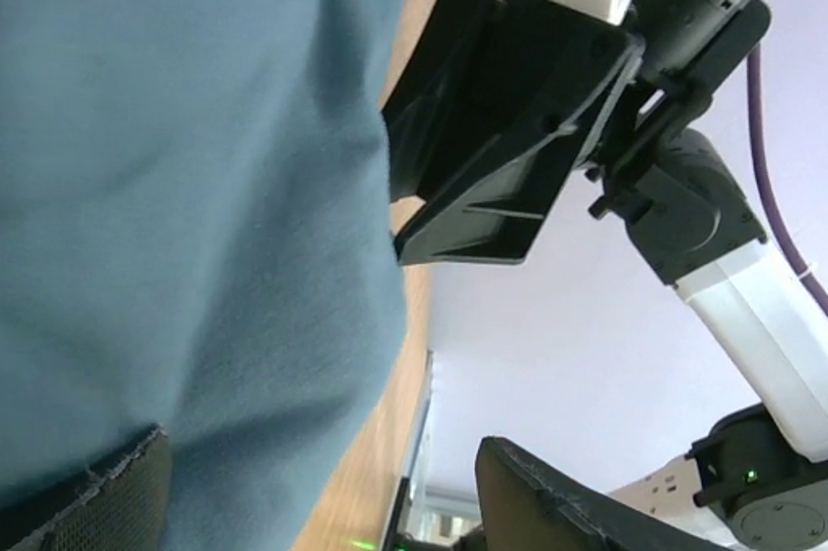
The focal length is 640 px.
axial distance tip to the slate blue-grey t-shirt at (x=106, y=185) - 12mm
the slate blue-grey t-shirt lateral displacement from the fingertips - left: 37mm
